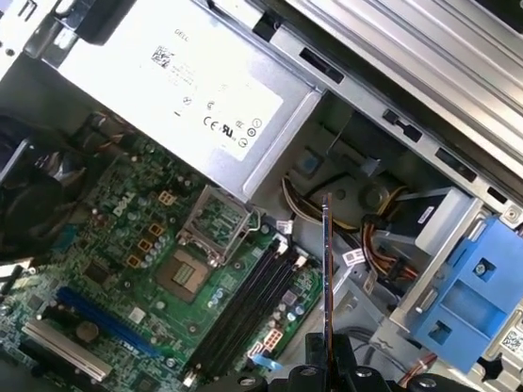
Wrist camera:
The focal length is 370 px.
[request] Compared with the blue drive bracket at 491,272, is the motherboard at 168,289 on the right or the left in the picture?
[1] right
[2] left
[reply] [2]
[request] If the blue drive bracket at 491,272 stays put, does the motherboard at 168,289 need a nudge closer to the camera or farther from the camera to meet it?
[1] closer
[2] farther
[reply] [1]
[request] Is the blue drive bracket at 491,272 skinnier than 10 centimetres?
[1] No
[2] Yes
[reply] [2]
